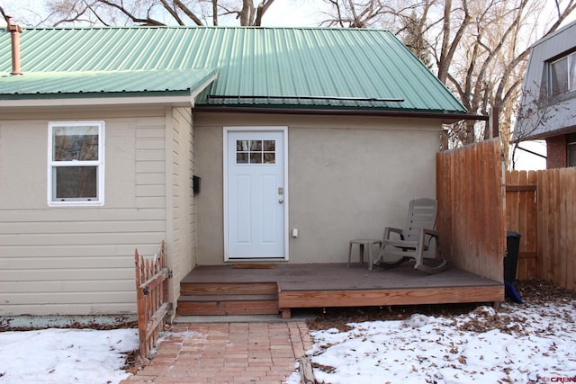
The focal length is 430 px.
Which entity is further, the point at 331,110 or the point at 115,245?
the point at 331,110

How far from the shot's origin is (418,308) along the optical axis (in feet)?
17.5

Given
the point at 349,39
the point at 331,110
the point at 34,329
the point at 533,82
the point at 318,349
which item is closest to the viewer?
the point at 318,349

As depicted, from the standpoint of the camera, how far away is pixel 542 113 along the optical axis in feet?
36.3

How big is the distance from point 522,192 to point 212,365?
17.4 ft

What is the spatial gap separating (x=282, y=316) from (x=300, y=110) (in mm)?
3009

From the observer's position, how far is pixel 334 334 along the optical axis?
4508 millimetres

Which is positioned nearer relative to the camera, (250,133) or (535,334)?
(535,334)

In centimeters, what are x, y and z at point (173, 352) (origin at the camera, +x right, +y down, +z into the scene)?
(-109, 152, 406)

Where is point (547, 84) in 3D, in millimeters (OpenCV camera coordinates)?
(6807, -2831, 11258)

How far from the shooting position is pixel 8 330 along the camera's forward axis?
4801 mm

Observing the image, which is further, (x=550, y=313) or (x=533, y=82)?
(x=533, y=82)

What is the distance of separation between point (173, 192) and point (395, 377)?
9.93ft

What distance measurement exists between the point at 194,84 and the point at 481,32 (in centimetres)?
1642

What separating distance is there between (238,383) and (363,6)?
61.3ft

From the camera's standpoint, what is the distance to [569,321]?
15.5 feet

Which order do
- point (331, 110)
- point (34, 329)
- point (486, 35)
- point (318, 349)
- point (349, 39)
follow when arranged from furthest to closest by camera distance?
point (486, 35) → point (349, 39) → point (331, 110) → point (34, 329) → point (318, 349)

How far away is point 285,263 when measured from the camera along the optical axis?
6594mm

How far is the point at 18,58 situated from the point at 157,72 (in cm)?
182

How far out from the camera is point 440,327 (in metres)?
4.47

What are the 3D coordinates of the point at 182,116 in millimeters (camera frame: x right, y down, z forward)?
(-1354, -968, 5500)

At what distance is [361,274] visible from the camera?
229 inches

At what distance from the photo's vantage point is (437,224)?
22.3 ft
